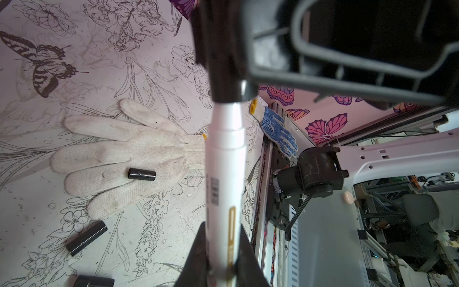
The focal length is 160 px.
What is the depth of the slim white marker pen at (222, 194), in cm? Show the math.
True span ≈ 1.3 cm
Edge pixels: (206, 194), (242, 194)
Span in the image = 242 − 206 = 36 px
Distance = focal length × true span ÷ span in the image = 160 × 1.3 ÷ 36 = 5.8 cm
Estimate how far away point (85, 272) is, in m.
0.169
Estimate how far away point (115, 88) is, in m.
0.260
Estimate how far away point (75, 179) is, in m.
0.187
